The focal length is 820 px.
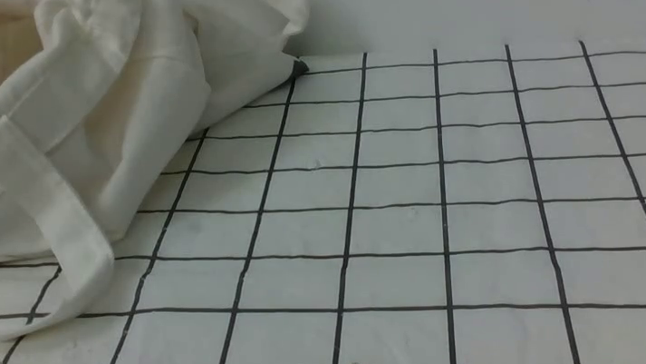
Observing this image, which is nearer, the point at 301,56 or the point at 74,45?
the point at 74,45

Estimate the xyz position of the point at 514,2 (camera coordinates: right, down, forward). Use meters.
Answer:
(0.127, -0.119, 0.553)

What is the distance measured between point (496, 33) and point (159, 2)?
241 millimetres

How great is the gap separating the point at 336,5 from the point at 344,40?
2.6cm

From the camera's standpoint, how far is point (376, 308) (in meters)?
0.36

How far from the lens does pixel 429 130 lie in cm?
48.8

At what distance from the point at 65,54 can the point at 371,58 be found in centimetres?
23.9

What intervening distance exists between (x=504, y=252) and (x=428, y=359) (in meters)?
0.08

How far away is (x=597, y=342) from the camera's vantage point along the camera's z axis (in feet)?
1.09

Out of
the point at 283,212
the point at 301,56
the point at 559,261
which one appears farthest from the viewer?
the point at 301,56

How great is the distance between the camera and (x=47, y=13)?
16.12 inches

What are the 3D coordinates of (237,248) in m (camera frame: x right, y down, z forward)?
(-0.043, 0.033, 0.411)

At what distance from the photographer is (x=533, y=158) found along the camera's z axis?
1.477 feet

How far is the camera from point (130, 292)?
390 millimetres

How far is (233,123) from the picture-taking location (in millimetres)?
519

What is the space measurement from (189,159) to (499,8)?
0.23 meters

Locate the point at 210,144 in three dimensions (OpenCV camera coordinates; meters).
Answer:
(-0.068, -0.023, 0.500)

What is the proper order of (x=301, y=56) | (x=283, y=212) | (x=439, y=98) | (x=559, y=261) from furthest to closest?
(x=301, y=56) > (x=439, y=98) > (x=283, y=212) > (x=559, y=261)

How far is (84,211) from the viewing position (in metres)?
0.40

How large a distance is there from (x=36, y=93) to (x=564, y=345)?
0.26m

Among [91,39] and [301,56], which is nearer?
[91,39]

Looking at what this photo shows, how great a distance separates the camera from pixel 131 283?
396 millimetres
